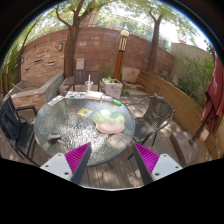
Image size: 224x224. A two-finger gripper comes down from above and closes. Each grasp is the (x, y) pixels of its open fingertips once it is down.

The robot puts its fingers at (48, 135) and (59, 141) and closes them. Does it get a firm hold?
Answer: Yes

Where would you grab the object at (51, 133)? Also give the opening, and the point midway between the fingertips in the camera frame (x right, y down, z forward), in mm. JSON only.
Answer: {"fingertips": [[58, 132], [58, 141]], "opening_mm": 68, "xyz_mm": [-302, 140, 413]}

